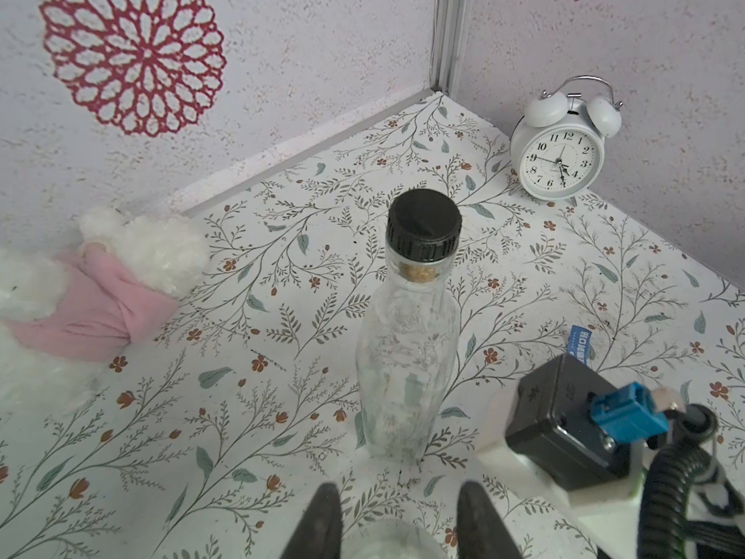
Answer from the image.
The blue label located at (581, 335): nearer than 0.9 m to the end effector's fingertips? (Y/N)
Answer: Y
How far past the fingertips, in the pointing direction, is the bottle located at (407, 344)? Reply in plain English.
Answer: Depth-wise, along the approach, the bottle located at (407, 344) lies in front of the fingers by 0.10 m.
What lateral offset separates the plush toy located at (50, 316) from the gripper's fingertips? Reply in plain English.
Answer: The side-to-side move that centers the gripper on the plush toy located at (50, 316) is 0.27 m to the left.
What's the remaining forward stroke to the plush toy located at (50, 316)? Reply in plain English.
Answer: Depth-wise, along the approach, the plush toy located at (50, 316) lies in front of the fingers by 0.18 m.
Is the gripper pointing at the bottle located at (407, 344) tightly enough, meaning within 0.01 m? (Y/N)
Answer: N
